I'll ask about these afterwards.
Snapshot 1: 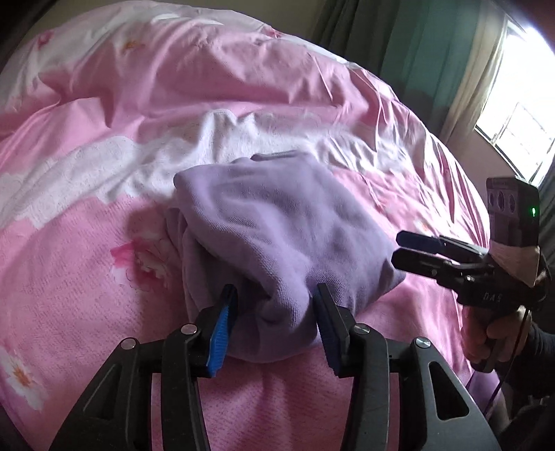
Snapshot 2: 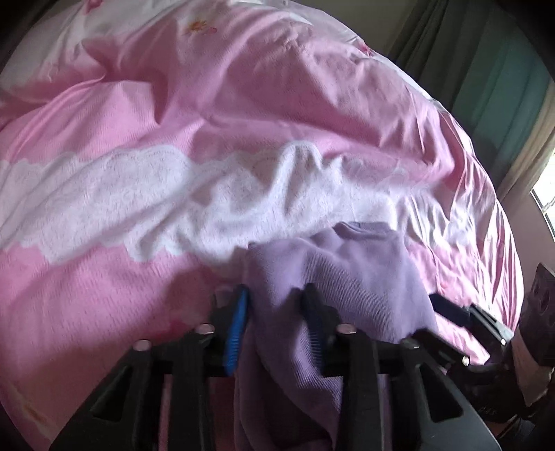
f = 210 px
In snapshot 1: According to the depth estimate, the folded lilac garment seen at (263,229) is 4.9 inches from the camera.
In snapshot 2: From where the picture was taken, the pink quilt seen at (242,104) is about 9.3 inches away.
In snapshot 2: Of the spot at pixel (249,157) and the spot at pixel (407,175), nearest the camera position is the spot at pixel (249,157).
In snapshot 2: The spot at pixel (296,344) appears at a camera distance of 3.8 inches.
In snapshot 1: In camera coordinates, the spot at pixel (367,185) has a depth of 12.6 inches.
